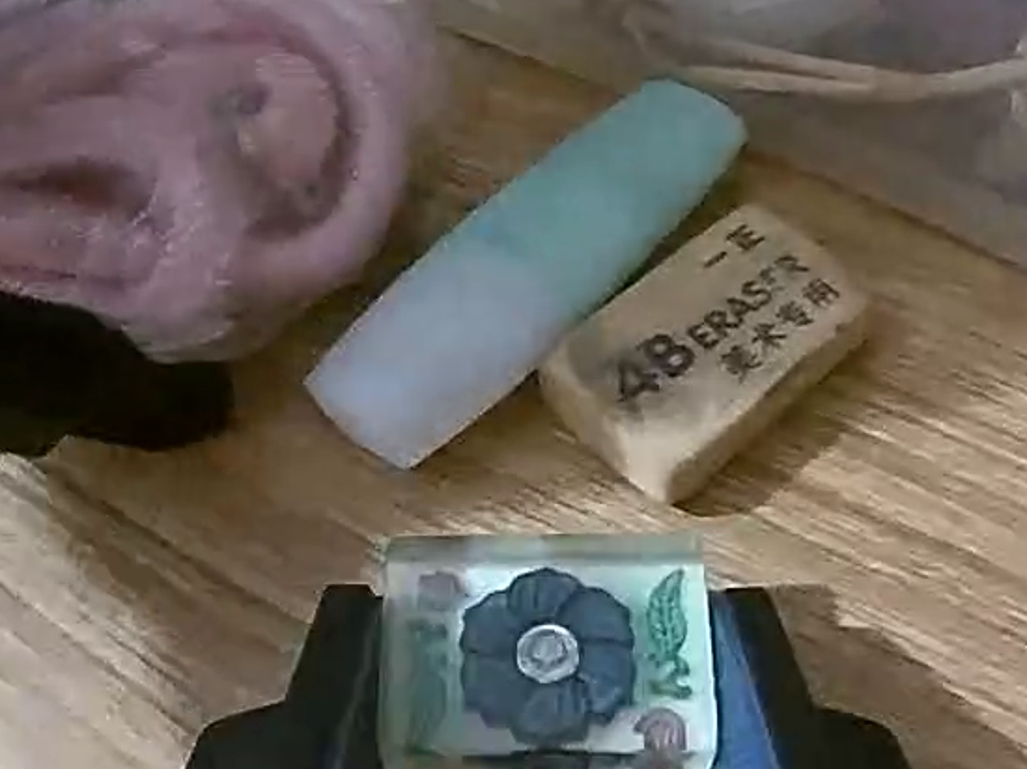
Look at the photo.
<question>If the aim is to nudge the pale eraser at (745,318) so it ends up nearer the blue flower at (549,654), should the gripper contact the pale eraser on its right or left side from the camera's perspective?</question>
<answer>Right.</answer>
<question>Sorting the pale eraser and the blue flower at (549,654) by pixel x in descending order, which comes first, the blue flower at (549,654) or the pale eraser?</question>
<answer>The pale eraser.</answer>
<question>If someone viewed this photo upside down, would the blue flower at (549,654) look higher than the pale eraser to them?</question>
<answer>Yes.</answer>
